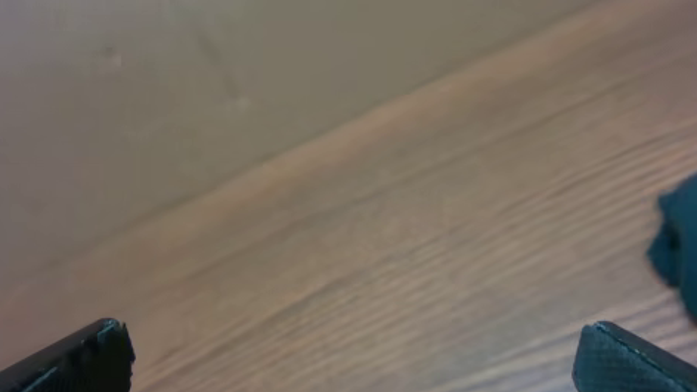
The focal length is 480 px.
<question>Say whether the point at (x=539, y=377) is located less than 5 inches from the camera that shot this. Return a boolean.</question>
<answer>False</answer>
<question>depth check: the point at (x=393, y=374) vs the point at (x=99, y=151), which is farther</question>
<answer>The point at (x=99, y=151)</answer>
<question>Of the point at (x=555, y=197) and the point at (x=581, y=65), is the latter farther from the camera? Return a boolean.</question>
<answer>True</answer>
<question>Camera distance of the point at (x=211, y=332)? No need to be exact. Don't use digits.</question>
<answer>Seventeen inches</answer>
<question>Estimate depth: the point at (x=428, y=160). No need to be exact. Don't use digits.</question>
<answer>Eighteen inches</answer>
